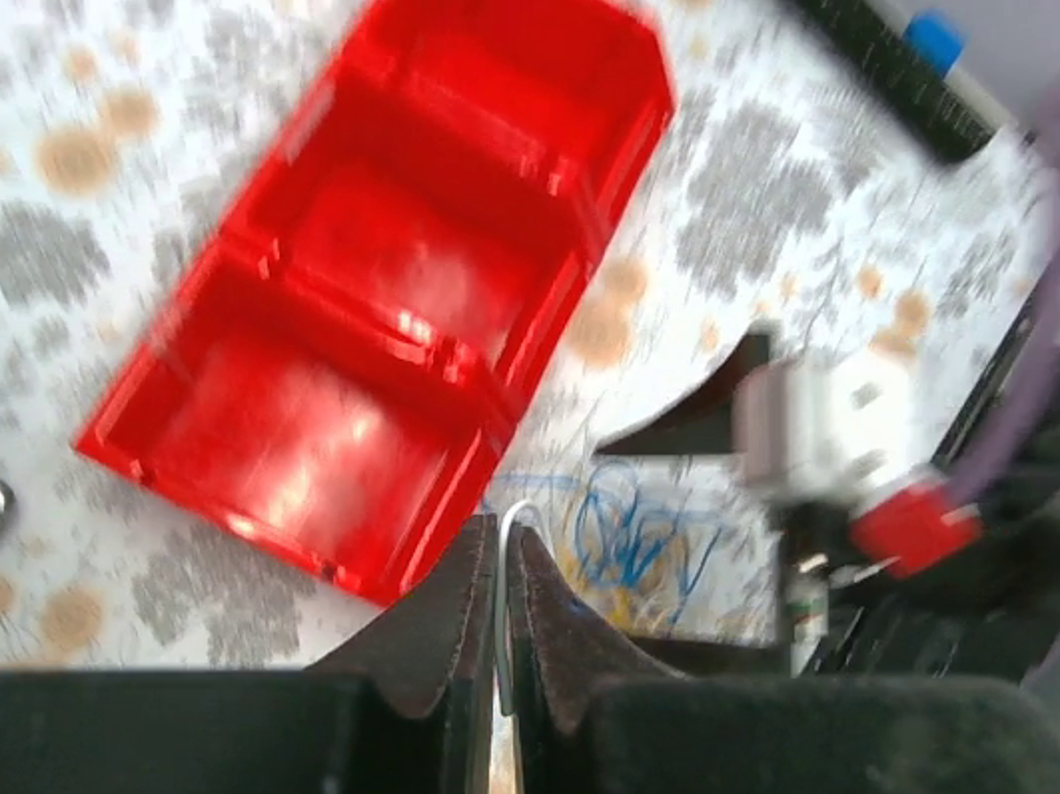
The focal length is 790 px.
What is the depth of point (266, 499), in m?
0.422
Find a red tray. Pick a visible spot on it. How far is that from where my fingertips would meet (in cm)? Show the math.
Where the fingertips would meet: pixel (502, 541), depth ≈ 14.9 cm
Red tray: pixel (328, 390), depth ≈ 44.0 cm
Forward = object depth − fingertip depth = 44.0 − 14.9 = 29.1 cm
Right of the fingertips ≈ -10.0 cm
Down from the fingertips ≈ -4.9 cm
Total distance = √(forward² + right² + down²) = √(29.1² + (-10.0)² + (-4.9)²) = 31.2 cm
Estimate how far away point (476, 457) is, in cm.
41.5
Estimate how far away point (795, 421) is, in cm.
21.3
